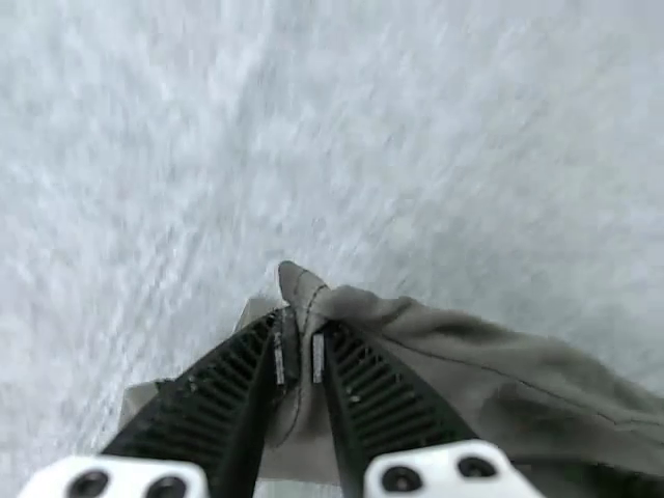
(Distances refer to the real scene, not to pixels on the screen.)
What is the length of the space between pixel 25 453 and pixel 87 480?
0.773 feet

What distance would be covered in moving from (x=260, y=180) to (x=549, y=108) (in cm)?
18.7

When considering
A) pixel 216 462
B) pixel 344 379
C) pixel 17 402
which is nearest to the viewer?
pixel 216 462

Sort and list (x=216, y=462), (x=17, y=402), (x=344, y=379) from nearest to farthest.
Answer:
(x=216, y=462), (x=344, y=379), (x=17, y=402)

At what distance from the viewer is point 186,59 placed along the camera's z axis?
0.902 ft

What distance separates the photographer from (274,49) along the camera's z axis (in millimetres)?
282

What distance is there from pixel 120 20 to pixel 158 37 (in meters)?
0.023

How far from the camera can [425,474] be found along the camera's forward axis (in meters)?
0.072

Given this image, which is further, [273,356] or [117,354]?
[117,354]

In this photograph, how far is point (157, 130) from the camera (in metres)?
0.270

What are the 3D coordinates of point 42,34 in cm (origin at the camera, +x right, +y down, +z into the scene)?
(-15.7, -11.7, 26.6)

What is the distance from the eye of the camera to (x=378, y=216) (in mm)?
281

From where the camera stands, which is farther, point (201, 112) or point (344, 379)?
point (201, 112)

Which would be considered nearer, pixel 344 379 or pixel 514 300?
pixel 344 379

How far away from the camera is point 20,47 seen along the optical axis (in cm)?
26.5

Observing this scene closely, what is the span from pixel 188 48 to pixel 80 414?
214mm

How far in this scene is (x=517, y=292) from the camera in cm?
28.9

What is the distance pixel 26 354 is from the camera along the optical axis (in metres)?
0.256

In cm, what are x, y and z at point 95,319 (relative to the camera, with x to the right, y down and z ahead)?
(-12.3, 4.2, 26.1)

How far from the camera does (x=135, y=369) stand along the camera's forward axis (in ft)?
0.859

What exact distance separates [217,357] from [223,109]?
0.199 meters

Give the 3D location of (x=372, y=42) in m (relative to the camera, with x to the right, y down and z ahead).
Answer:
(0.032, -0.122, 0.289)

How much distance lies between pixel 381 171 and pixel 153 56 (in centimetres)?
14.8
